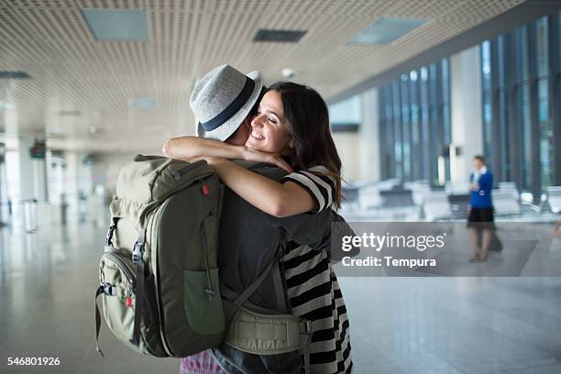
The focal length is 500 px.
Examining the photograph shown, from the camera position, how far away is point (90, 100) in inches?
412

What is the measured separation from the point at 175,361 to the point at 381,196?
1131 cm

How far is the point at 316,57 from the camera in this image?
24.1 ft

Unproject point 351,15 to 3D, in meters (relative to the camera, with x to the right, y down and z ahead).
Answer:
(0.77, -1.86, 5.39)

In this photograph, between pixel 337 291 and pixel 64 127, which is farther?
pixel 64 127

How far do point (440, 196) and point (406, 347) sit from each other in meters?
7.30

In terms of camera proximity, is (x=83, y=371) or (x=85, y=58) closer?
(x=83, y=371)

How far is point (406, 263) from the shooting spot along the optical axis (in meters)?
5.76

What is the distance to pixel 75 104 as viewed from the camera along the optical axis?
35.5ft

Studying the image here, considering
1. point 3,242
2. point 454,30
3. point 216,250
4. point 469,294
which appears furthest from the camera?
point 3,242

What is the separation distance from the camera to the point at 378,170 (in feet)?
90.1

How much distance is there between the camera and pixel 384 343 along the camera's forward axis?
11.8 feet

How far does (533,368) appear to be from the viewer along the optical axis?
10.1 feet

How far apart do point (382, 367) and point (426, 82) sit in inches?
777

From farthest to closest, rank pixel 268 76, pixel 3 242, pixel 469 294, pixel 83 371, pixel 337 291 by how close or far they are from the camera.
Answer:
pixel 3 242, pixel 268 76, pixel 469 294, pixel 83 371, pixel 337 291

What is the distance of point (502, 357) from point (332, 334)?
2604mm

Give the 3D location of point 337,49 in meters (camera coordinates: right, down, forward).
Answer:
(0.79, -1.91, 6.90)

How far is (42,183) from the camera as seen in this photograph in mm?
18453

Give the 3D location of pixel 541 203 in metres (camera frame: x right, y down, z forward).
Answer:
(4.24, 0.28, 8.10)

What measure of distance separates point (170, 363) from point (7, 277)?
13.0 feet

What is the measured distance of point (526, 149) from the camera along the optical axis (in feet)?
47.4

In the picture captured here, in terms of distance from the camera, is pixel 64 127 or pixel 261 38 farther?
pixel 64 127

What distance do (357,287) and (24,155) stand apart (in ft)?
57.6
